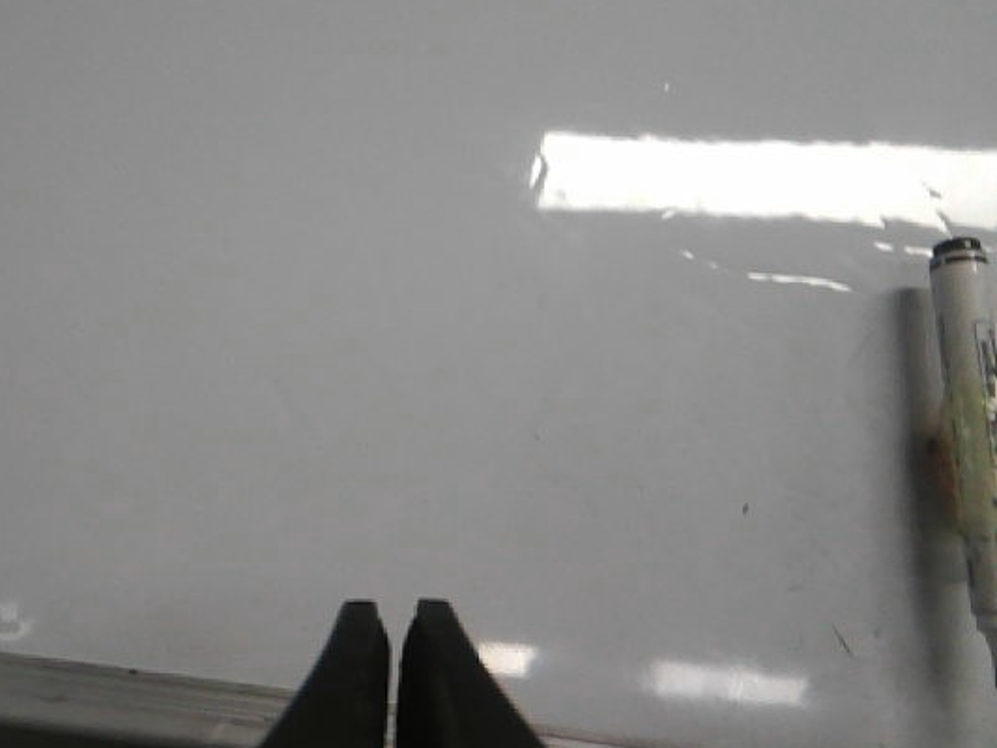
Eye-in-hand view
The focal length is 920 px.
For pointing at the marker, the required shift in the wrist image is up.
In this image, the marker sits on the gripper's right.
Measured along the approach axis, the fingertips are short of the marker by 16.9 cm.
